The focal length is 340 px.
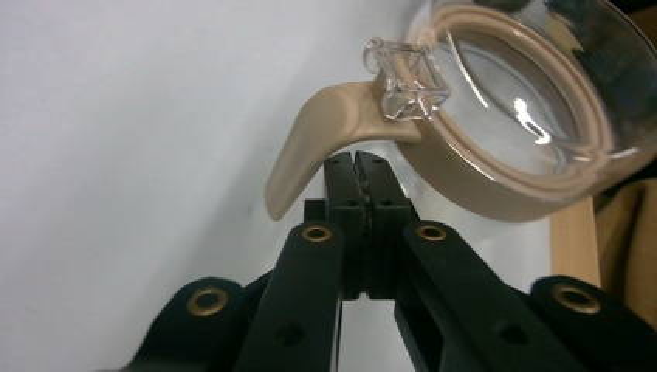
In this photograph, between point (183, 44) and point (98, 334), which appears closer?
point (98, 334)

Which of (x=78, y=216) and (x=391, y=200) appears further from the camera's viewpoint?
(x=78, y=216)

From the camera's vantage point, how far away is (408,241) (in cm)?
7.3

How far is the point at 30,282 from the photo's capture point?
0.407 feet

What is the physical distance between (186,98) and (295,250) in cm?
14.2

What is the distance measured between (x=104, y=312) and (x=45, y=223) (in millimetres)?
44

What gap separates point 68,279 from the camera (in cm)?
12.8

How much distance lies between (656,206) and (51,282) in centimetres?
36.3

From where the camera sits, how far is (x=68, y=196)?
14.1cm

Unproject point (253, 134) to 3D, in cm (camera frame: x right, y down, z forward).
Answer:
(-4.1, -2.8, 18.2)

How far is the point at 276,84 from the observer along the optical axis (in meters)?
0.203

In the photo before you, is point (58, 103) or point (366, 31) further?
point (366, 31)

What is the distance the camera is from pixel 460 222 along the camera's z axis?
0.200 metres

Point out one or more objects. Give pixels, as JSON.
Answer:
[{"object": "curved tan lever", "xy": [310, 152]}]

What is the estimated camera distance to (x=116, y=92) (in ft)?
0.554

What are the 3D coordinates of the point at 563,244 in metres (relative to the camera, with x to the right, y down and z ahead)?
(0.164, 0.040, 0.233)

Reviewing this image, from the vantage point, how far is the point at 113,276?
0.133m

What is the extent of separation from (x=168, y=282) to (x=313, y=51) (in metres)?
0.167
